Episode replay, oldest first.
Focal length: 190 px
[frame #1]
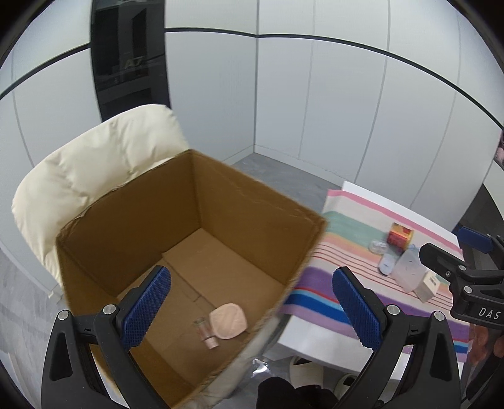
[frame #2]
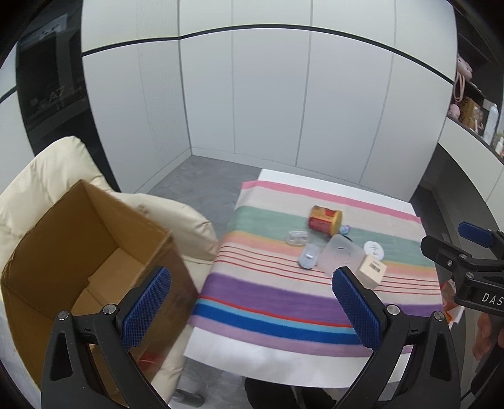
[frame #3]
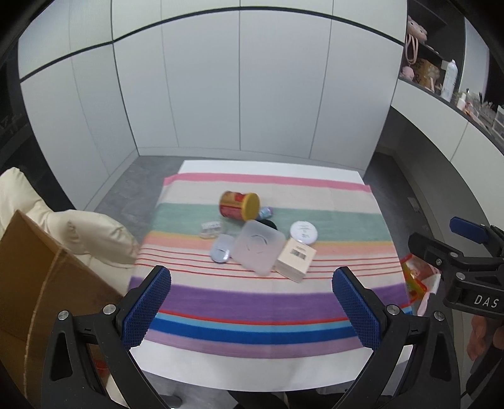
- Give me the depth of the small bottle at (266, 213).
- 0.395 m
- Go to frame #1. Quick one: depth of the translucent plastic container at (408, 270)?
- 0.311 m
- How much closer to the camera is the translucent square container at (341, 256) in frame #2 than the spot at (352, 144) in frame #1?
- 0.752 m
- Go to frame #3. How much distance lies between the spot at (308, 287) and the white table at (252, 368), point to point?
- 0.168 m
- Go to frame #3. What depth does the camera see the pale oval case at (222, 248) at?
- 0.345 m
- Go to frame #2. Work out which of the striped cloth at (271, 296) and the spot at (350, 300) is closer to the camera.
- the spot at (350, 300)
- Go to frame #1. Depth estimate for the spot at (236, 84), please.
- 1.099 m
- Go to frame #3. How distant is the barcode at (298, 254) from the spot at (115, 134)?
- 1.464 m
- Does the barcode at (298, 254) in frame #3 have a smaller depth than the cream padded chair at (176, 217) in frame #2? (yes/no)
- yes
